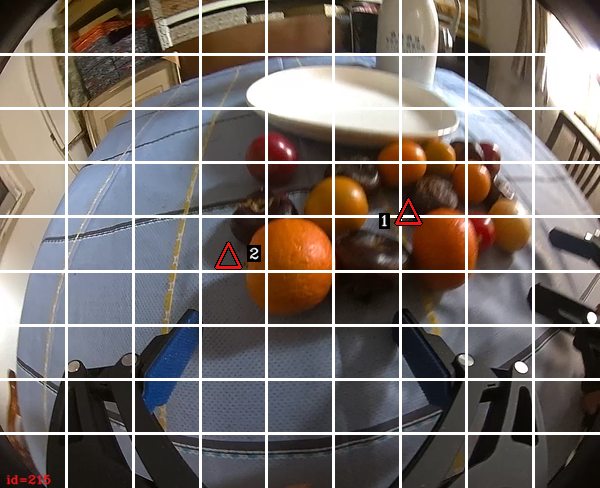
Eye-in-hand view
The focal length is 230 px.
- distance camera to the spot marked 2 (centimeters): 14.8
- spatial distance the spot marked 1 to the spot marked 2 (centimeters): 13.2
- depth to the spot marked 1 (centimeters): 15.6
